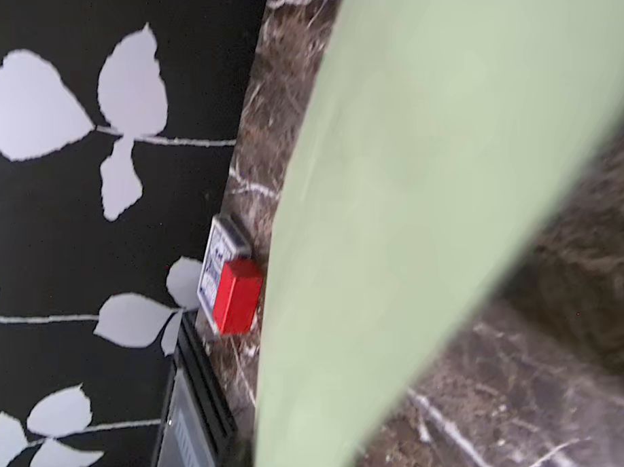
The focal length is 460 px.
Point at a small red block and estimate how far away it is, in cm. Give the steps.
Position in the image: (243, 277)
Opposite edges: (229, 333), (246, 259)
Size in pixels = √((246 − 229)² + (333 − 259)²) = 76 px
Physical size ≈ 6.5 cm
Depth = focal length × physical size ÷ size in pixels = 460 × 6.5 ÷ 76 = 39.3 cm
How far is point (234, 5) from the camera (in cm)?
47.4
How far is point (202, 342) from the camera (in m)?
0.53
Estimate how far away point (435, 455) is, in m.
0.23
